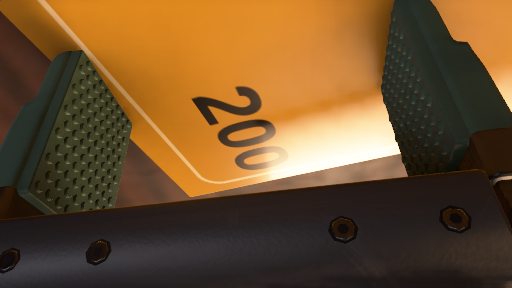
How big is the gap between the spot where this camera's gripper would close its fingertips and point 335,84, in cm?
3.3

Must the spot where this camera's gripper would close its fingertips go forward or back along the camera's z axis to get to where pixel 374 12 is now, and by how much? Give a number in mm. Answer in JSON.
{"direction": "back", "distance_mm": 18}

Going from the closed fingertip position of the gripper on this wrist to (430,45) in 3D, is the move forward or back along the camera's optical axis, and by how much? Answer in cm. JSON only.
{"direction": "back", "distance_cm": 3.5}

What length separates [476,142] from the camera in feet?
0.247

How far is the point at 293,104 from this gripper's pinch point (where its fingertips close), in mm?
25

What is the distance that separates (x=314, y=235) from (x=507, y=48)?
105 mm

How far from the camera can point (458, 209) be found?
0.061 m

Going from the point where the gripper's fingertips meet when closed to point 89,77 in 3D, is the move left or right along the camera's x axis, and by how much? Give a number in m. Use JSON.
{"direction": "left", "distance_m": 0.048}

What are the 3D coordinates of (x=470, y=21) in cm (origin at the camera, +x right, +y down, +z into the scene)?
(6.5, -3.7, 11.5)

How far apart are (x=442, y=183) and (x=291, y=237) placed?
0.027 m

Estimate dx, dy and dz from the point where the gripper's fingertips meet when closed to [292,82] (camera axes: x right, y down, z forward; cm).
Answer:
(1.7, 0.3, 0.4)

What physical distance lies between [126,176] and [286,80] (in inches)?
3.81

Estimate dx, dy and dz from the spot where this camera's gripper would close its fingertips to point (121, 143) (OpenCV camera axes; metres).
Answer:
(-0.044, 0.025, 0.009)

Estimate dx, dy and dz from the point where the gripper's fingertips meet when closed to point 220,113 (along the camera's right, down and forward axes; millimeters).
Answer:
(-9, 13, 16)

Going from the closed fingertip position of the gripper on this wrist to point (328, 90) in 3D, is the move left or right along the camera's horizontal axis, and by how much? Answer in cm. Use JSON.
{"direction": "right", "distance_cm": 3.1}

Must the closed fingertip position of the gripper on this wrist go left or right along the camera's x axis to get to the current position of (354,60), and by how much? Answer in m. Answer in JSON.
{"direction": "right", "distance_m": 0.037}

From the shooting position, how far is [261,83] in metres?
0.133

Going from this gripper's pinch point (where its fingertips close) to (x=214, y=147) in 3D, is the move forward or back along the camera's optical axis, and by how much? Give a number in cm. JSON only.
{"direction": "forward", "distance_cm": 3.3}

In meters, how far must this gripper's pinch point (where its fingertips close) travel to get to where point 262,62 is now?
0.008

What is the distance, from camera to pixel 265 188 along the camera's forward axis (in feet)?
0.641
